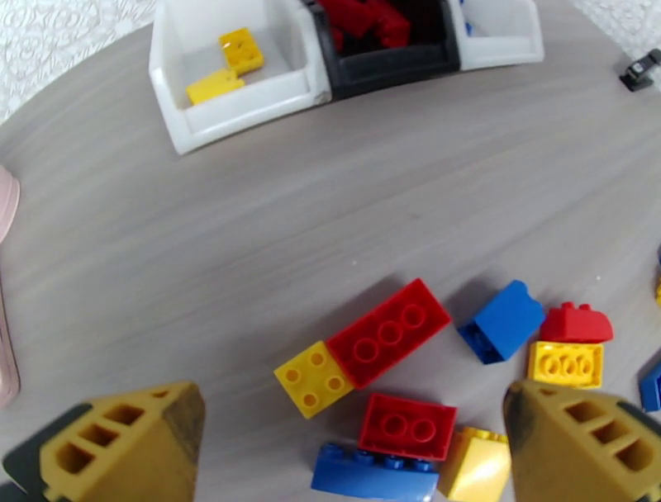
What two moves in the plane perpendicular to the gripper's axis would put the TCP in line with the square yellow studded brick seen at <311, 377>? Go 2.2 cm to the left and 5.9 cm down.
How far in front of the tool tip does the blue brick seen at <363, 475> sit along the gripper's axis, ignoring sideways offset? About 1.3 cm, forward only.
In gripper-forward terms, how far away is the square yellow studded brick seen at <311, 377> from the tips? About 6.1 cm, forward only.
